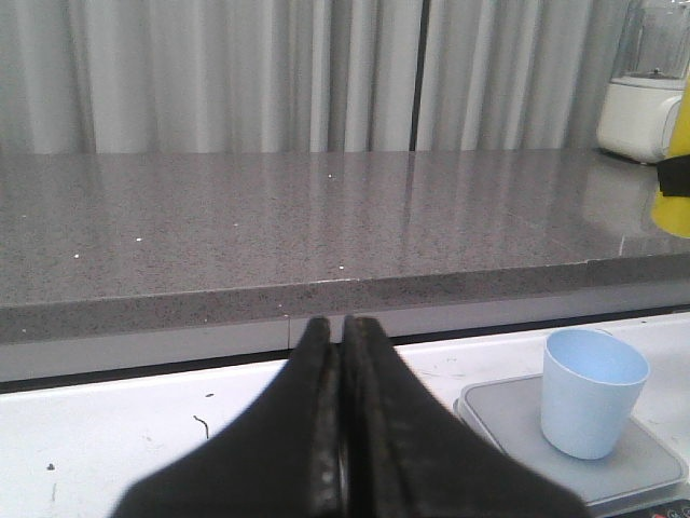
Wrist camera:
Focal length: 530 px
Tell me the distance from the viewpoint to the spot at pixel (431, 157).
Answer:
118.1 cm, roughly.
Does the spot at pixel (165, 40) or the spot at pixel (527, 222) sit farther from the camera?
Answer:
The spot at pixel (165, 40) is the farther one.
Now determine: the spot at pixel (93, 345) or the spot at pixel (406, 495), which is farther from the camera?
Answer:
The spot at pixel (93, 345) sits farther back.
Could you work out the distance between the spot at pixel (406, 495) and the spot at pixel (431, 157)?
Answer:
My estimate is 115.4 cm.
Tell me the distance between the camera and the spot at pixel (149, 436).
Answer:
It's 48.4 cm away.
